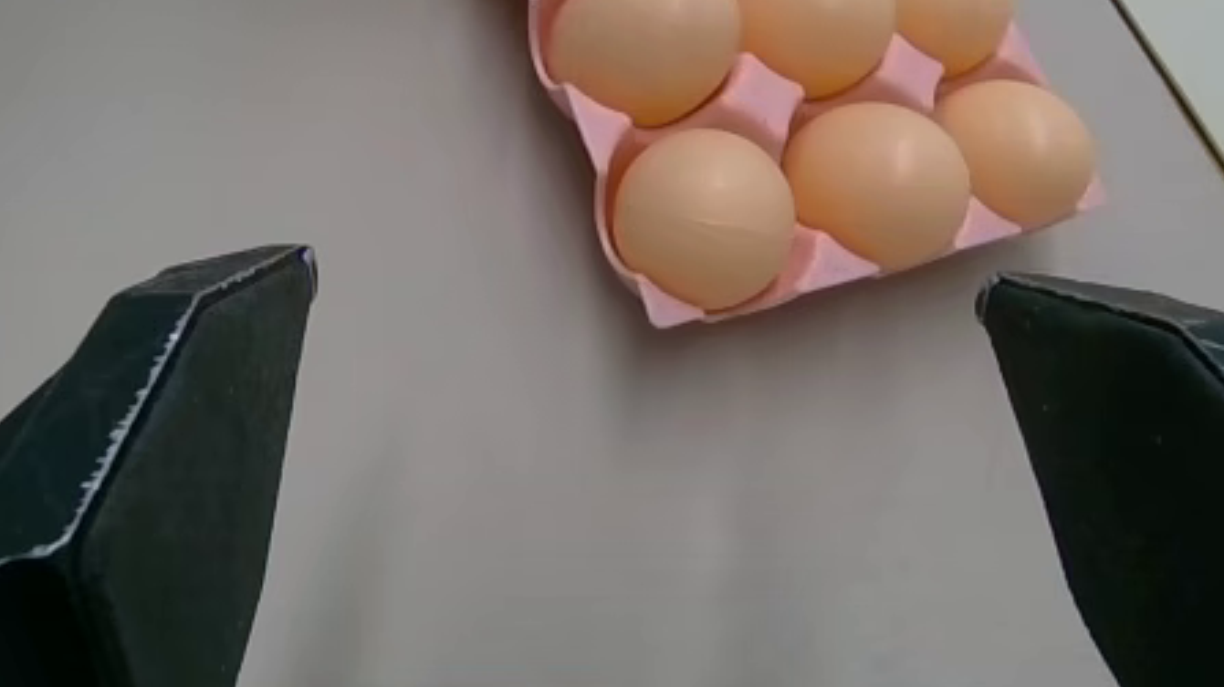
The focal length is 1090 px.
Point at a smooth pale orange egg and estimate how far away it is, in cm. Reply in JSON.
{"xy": [705, 201], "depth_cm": 21.9}
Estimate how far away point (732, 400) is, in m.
0.24
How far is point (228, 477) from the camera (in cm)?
7.8
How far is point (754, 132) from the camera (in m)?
0.24
